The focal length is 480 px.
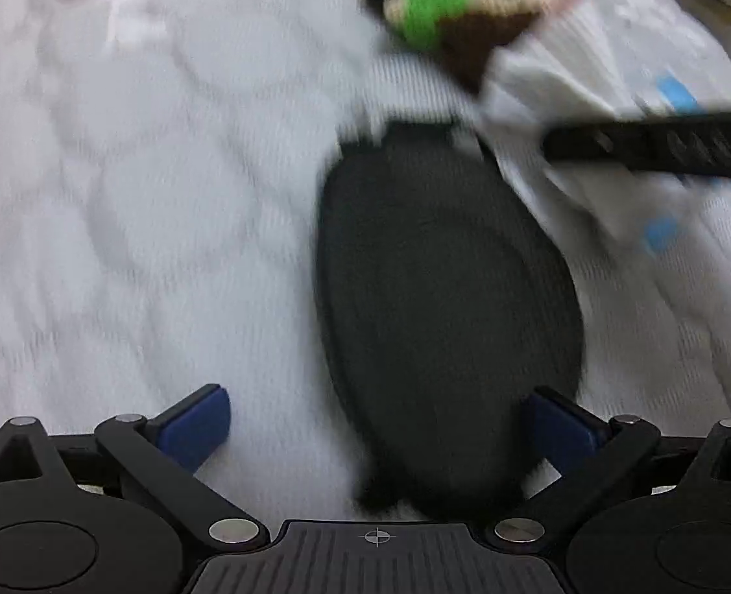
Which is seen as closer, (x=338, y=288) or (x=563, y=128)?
(x=338, y=288)

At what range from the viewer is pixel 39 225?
0.178 meters

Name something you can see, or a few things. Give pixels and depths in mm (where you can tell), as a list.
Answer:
- dark oval container lid [451,312]
- grey bedspread [84,208]: 185 mm

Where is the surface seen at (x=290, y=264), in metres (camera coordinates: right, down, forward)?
(-0.029, -0.012, 0.188)

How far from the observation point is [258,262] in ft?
0.611

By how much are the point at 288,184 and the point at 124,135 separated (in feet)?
0.284

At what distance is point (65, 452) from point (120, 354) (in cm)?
9.2

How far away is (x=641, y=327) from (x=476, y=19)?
0.537 ft

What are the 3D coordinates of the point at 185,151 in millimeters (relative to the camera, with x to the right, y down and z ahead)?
(-82, -65, 202)

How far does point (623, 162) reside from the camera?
147 mm

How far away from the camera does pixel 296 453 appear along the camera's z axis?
16.2cm

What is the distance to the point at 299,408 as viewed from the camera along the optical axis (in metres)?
0.168

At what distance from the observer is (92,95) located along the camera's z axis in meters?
0.208

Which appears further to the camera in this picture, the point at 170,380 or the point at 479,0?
the point at 479,0

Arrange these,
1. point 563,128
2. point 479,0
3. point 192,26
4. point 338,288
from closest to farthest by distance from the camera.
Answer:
point 338,288 → point 563,128 → point 479,0 → point 192,26

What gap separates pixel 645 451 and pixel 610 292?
0.455 feet

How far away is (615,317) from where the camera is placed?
0.644 feet

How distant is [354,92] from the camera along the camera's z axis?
0.229 m
